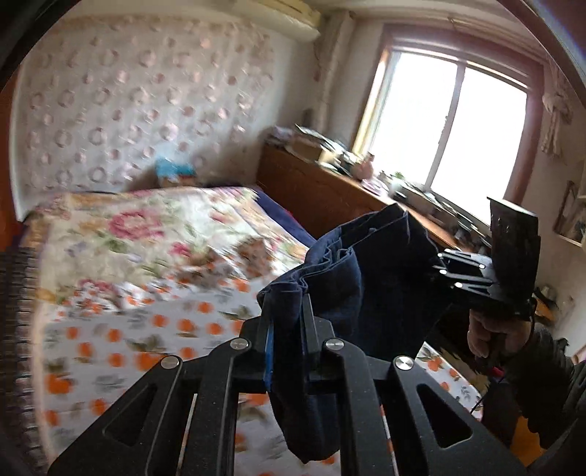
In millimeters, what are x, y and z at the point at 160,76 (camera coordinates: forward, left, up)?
(1028, 863, 1161)

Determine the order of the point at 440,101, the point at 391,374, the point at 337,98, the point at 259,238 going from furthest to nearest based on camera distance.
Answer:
the point at 337,98 > the point at 440,101 > the point at 259,238 > the point at 391,374

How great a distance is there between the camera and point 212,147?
1.608 m

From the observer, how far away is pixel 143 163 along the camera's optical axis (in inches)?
52.46

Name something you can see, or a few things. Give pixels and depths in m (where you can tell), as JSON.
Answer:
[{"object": "wooden dresser", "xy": [330, 190], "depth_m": 1.441}, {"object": "bright window", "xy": [451, 125]}, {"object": "navy garment", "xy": [352, 278]}, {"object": "floral bedspread", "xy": [147, 256], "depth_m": 0.632}]

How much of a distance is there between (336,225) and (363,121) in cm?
89.3

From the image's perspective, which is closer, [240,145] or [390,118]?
[390,118]

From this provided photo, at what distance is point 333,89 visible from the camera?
154.2cm

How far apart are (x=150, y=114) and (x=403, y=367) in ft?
5.812

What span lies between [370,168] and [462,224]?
2.344 feet

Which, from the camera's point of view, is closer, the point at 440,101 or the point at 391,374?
the point at 391,374

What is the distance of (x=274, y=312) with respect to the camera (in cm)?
10.0

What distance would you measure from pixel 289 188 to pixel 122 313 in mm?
1603

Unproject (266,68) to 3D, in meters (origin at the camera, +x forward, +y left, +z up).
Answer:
(1.414, 0.169, 1.449)

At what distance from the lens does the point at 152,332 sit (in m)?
0.210

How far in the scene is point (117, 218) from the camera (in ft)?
2.434

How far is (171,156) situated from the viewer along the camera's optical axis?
145.3 centimetres

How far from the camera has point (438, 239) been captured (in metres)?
0.983
